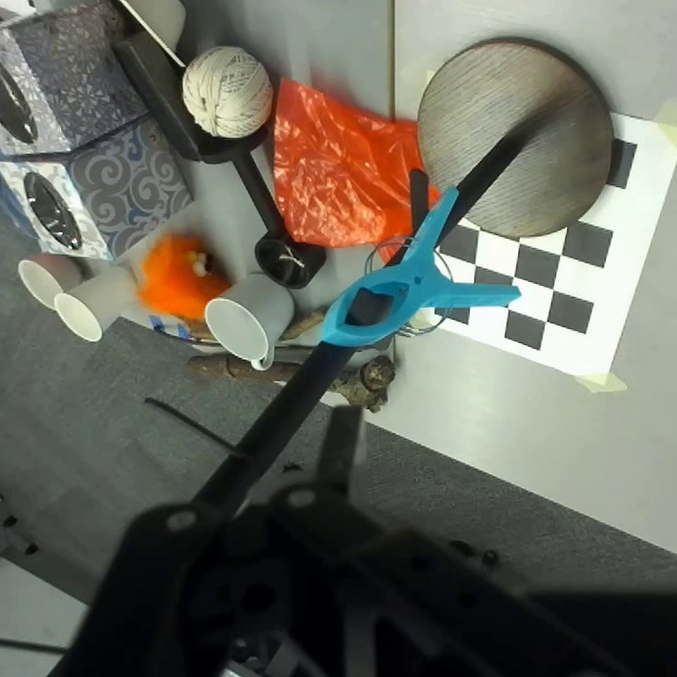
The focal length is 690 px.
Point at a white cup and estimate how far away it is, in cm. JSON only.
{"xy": [249, 313], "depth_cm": 79.5}
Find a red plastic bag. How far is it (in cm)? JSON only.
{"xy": [346, 153], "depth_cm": 64.9}
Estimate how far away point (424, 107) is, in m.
0.599
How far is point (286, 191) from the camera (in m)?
0.705
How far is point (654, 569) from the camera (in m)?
2.130
